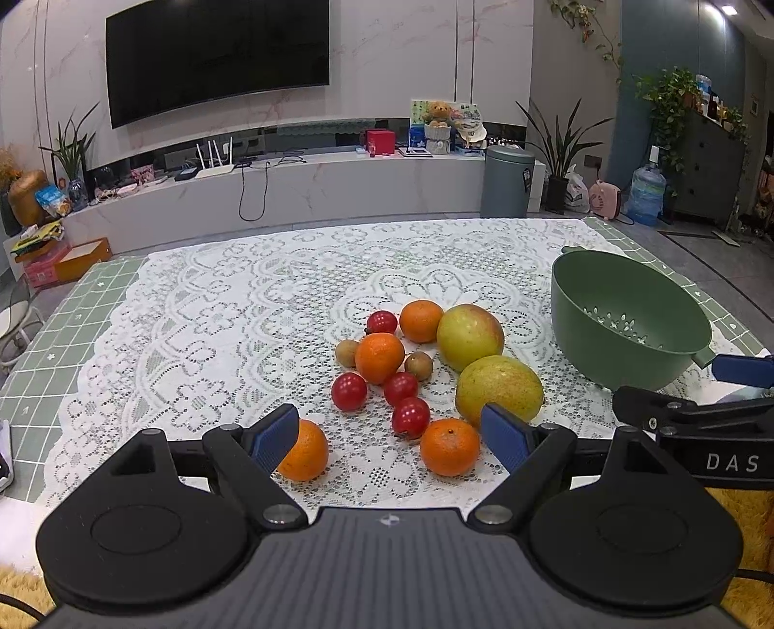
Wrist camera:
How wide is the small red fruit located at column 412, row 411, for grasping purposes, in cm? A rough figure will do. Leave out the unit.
3
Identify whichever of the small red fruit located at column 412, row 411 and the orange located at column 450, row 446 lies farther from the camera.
small red fruit
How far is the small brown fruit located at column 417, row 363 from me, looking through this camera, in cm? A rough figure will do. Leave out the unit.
33
